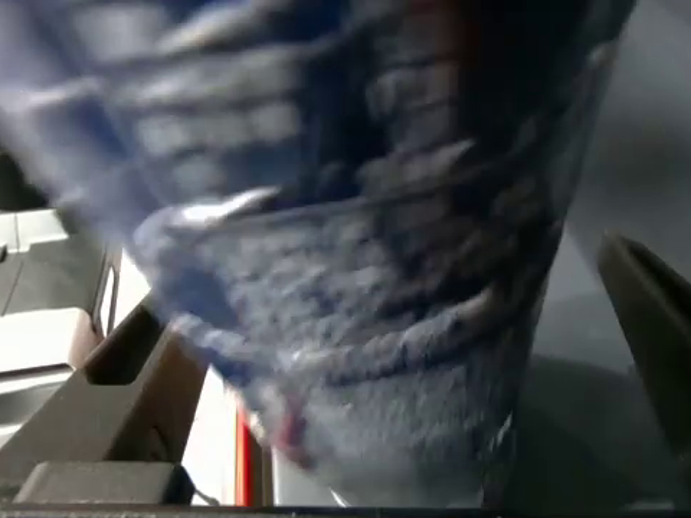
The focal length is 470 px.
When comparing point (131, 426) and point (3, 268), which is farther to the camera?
point (3, 268)

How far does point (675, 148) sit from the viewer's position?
0.825 feet

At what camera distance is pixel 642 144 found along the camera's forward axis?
0.256 metres

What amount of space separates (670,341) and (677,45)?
0.319 m

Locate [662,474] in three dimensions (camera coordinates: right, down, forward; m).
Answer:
(0.113, 0.077, 0.159)

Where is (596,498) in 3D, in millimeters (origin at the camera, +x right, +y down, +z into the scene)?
(88, 85, 158)

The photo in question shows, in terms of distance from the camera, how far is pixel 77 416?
7.4cm

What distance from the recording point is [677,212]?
0.224m

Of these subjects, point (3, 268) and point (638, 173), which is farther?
point (3, 268)

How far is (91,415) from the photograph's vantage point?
74 mm

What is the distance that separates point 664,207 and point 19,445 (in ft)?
0.870

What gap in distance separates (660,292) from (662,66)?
292 mm

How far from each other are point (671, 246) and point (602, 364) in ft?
0.244

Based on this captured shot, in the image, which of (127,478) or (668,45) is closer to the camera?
(127,478)

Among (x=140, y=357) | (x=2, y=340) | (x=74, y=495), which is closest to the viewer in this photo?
(x=74, y=495)

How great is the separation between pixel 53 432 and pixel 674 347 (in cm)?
10.6

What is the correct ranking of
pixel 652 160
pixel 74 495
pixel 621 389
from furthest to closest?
pixel 652 160 → pixel 621 389 → pixel 74 495

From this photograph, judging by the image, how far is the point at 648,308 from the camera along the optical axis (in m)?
0.094

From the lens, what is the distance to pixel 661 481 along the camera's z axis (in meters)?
0.158

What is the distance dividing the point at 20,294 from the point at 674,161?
47.3 cm

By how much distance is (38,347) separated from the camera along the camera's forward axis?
361 mm

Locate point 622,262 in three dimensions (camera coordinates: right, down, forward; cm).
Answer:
(6.4, 0.1, 10.4)

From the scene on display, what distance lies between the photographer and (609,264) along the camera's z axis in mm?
110
